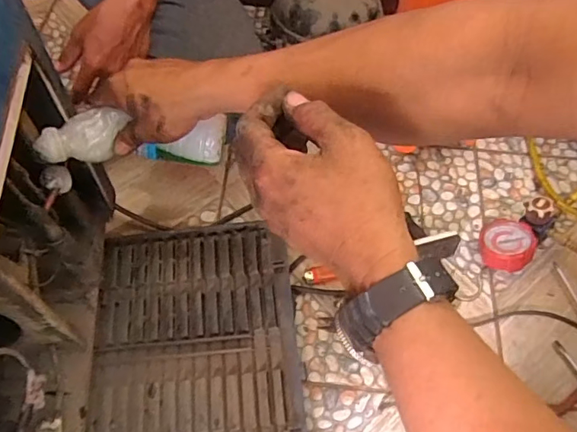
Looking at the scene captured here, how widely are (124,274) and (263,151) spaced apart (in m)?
0.44

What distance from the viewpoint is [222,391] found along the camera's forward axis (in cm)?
59.7

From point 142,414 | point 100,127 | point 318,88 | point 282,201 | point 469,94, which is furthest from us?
point 142,414

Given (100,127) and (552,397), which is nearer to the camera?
(100,127)

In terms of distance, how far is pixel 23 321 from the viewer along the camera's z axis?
45.3cm

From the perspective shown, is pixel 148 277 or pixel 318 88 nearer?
pixel 318 88

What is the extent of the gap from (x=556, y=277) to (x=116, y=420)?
1.997 feet

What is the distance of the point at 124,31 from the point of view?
0.58 m

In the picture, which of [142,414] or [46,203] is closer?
[46,203]

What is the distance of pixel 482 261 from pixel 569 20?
1.590 feet

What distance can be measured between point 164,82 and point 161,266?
0.32m

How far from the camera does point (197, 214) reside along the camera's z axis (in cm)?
74.7

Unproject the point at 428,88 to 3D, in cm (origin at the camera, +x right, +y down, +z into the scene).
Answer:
(9.6, -8.7, 34.2)

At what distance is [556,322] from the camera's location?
0.67 metres

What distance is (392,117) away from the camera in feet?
1.20

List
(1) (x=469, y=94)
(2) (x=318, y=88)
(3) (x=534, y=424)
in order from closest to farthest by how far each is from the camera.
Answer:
(3) (x=534, y=424) → (1) (x=469, y=94) → (2) (x=318, y=88)

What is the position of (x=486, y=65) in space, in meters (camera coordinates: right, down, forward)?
(0.128, -0.098, 0.324)

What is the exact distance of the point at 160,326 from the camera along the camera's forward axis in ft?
2.08

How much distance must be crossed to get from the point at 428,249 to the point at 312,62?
38.9cm

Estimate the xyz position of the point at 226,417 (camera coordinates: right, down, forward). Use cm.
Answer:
(-7.2, 23.6, 58.3)

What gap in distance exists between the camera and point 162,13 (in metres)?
0.60

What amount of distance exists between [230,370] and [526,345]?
0.39 metres

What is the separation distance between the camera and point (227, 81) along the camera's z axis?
0.40 meters
